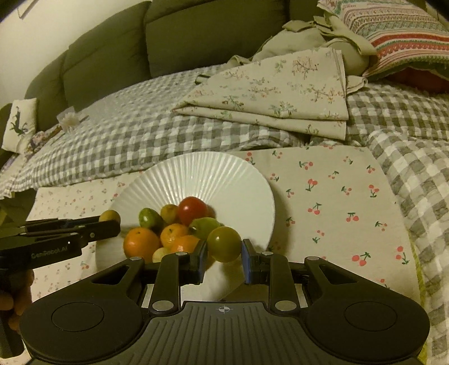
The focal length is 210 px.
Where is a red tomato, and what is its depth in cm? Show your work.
Location: (192, 208)
Endpoints: (178, 216), (204, 203)
Size in pixels = √((204 − 178)² + (216 − 203)²) = 29 px
Real size ≈ 3.2 cm
Distance = focal length × real size / size in pixels = 210 × 3.2 / 29 = 23.2 cm
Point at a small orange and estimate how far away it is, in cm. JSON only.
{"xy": [141, 241], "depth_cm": 19.4}
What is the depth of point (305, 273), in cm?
8.2
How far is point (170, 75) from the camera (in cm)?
65.3
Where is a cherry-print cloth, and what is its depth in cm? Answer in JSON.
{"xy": [337, 209], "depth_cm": 19.6}
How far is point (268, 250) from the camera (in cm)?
20.2
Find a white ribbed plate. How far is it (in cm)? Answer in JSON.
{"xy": [223, 180], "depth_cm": 25.2}
